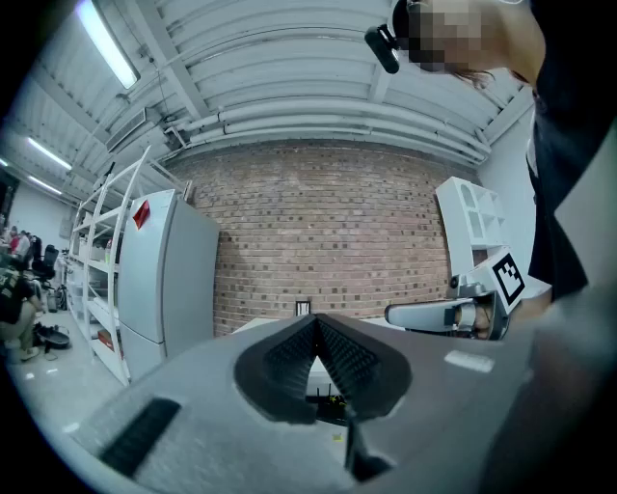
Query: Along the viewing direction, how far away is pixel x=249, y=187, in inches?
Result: About 51.7 inches.
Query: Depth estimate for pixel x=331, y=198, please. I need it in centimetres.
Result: About 127.5 centimetres.
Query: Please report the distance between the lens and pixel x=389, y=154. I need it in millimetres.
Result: About 1396 millimetres.
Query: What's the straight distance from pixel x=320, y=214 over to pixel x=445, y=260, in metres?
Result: About 1.317 metres.
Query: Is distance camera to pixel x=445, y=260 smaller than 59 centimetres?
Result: No.
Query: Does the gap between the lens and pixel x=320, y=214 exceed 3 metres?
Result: No.
